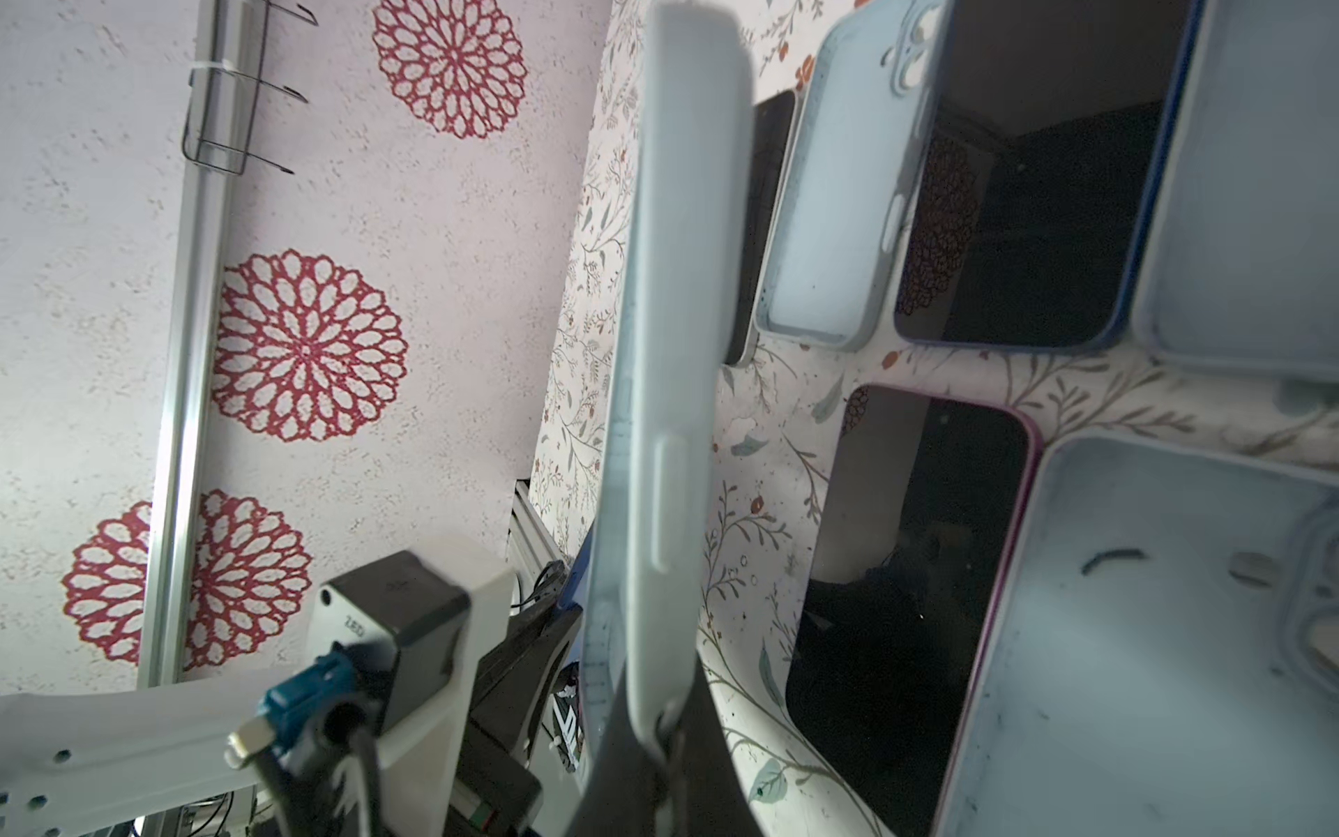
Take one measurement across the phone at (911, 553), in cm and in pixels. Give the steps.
Physical size: about 14.6 cm
Endpoints: (855, 789), (949, 399)
Apparent size = sqrt((949 - 855)^2 + (789 - 399)^2) = 401 px
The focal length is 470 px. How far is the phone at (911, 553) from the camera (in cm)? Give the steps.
Depth = focal length * physical size / apparent size = 470 * 14.6 / 401 = 17.1 cm
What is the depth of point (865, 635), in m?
0.19
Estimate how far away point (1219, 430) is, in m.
0.12
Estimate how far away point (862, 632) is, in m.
0.19
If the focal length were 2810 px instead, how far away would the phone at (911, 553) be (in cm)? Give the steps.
Depth = focal length * physical size / apparent size = 2810 * 14.6 / 401 = 102.3 cm
